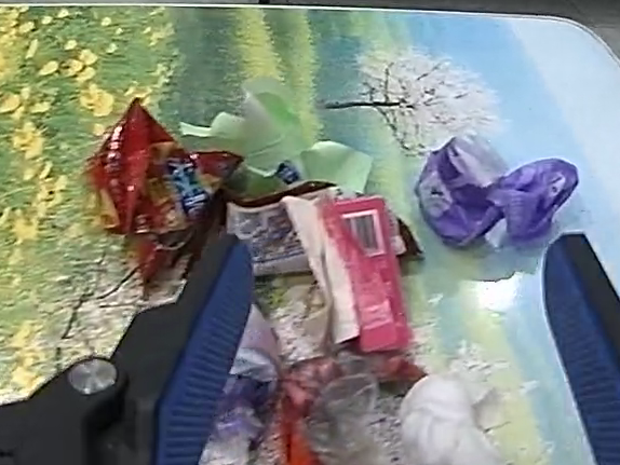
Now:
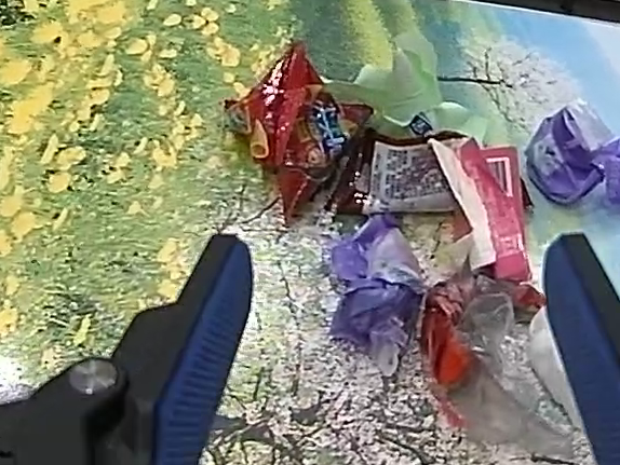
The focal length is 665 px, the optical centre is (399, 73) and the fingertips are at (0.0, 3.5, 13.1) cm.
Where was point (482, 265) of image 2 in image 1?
[344, 340]
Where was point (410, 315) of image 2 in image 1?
[261, 402]
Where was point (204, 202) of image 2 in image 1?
[62, 277]
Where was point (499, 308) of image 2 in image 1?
[360, 390]
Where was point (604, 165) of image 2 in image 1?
[501, 201]
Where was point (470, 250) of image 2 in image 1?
[330, 324]
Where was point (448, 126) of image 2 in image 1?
[317, 173]
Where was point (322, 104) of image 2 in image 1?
[177, 160]
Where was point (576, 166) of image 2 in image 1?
[469, 205]
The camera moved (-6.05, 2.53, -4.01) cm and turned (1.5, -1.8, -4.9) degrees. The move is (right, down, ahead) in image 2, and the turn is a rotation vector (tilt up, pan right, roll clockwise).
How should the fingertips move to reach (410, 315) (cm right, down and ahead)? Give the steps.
Match in image 1: (261, 402)
Lens distortion: too large to triangulate
Estimated depth ≈ 26.2 cm
Right of the camera ≈ 0.5 cm
Down from the camera ≈ 10.0 cm
From the fingertips = (right, down, depth) − fingertips = (0.5, 10.0, 26.2) − (0.0, 3.5, 13.1) = (0.5, 6.5, 13.1) cm
Between the fingers? no
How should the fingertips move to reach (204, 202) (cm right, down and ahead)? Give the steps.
Match in image 1: (62, 277)
Lens distortion: too large to triangulate
Estimated depth ≈ 31.3 cm
Right of the camera ≈ -9.6 cm
Down from the camera ≈ 6.3 cm
From the fingertips = (right, down, depth) − fingertips = (-9.6, 6.3, 31.3) − (0.0, 3.5, 13.1) = (-9.6, 2.8, 18.2) cm
Between the fingers? no
